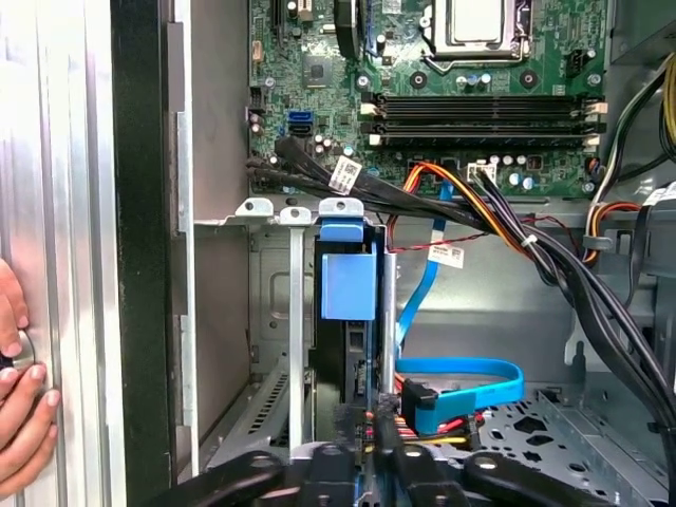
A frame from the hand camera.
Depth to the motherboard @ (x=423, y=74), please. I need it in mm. Its depth is about 287mm.
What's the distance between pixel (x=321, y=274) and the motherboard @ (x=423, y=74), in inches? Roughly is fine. Around 7in.
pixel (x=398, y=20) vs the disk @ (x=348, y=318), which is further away Pixel (x=398, y=20) is further.
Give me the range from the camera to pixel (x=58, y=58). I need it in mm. Close to 328mm.
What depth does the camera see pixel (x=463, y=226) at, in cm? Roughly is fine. About 26cm from the camera.
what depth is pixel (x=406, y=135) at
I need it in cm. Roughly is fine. Somewhere near 26cm.
